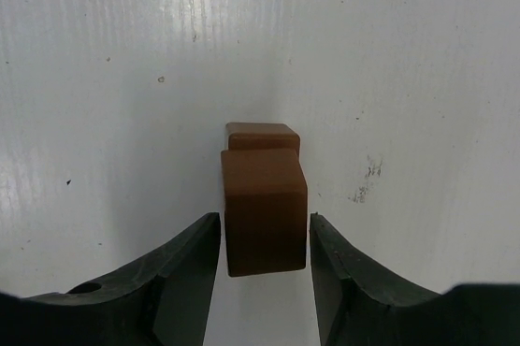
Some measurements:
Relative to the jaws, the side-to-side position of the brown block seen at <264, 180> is 1 millimeter to the right.
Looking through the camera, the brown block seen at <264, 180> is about 130 millimeters away.
